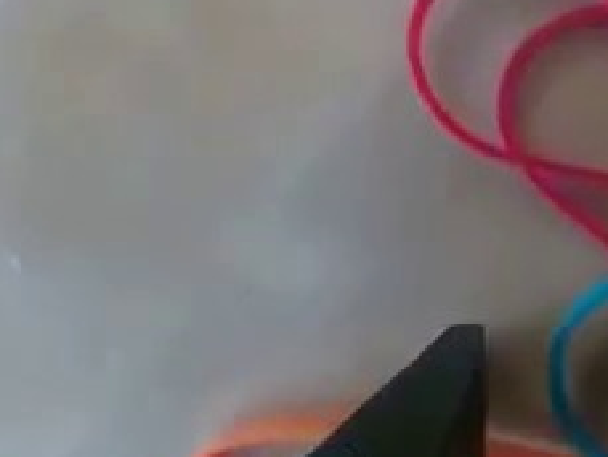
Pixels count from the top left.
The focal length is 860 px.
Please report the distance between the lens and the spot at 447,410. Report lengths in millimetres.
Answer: Approx. 78 millimeters
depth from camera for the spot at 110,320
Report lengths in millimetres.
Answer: Approx. 114 millimeters
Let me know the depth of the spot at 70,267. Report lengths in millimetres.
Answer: Approx. 115 millimeters
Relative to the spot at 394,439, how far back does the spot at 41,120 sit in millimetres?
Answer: Approx. 39 millimeters
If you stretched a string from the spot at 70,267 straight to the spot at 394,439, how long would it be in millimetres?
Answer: Approx. 56 millimeters
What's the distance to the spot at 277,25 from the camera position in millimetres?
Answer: Approx. 102 millimeters
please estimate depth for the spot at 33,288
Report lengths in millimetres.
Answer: Approx. 117 millimeters
